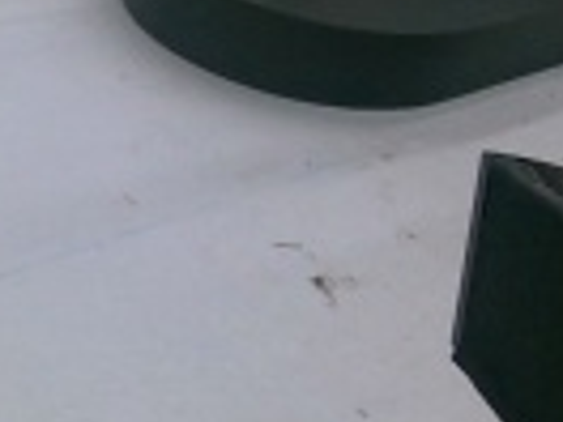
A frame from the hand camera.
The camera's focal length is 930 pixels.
Question: Which is the far one, point <326, 283> or point <138, 95>? Answer in a sentence.
Answer: Between point <138, 95> and point <326, 283>, the one that lies farther from the camera is point <138, 95>.

Question: Could you check which is nearer to the camera, point <14, 176> or point <458, 53>? Answer in a sentence.
Answer: Between point <14, 176> and point <458, 53>, the one closer to the camera is point <14, 176>.

Question: Give me the range from the camera to point <513, 95>. Answer in cm. Answer in a sentence.
Answer: The distance between the lens and point <513, 95> is 37.7 cm.

Question: Not the pixel distance, the real one: how far is point <513, 95> from point <147, 381>, in cm? Answer in a sentence.
Answer: The estimated distance from point <147, 381> to point <513, 95> is 21.8 cm.

Question: Give me the depth of point <108, 317>. Answer in cm. Answer in a sentence.
Answer: The z-distance from the camera to point <108, 317> is 22.4 cm.

Question: the depth at point <147, 381>, in cm? Answer in a sentence.
Answer: The depth of point <147, 381> is 21.1 cm.

Question: need distance point <326, 283> to point <14, 176>
Answer in cm. Answer in a sentence.
Answer: Point <326, 283> and point <14, 176> are 9.2 cm apart.

